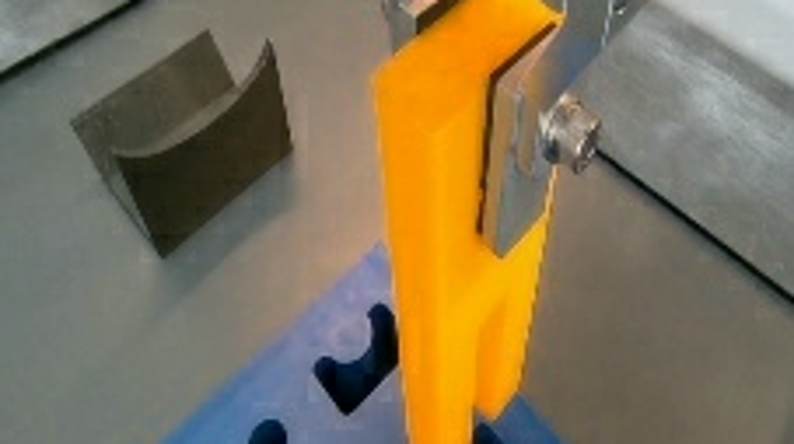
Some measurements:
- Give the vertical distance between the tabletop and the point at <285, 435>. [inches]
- Roughly 1.7 inches.
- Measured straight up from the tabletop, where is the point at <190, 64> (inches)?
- Roughly 1.2 inches.
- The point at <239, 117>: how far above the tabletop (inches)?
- Roughly 1.9 inches.
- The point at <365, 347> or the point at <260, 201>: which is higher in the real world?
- The point at <365, 347>.
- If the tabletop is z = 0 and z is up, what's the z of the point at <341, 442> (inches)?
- Roughly 2.0 inches.
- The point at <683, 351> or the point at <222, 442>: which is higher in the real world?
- The point at <222, 442>.
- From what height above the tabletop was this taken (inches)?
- Roughly 12.1 inches.
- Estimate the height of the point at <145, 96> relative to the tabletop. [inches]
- Roughly 1.2 inches.
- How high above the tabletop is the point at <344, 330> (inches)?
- Roughly 2.0 inches.
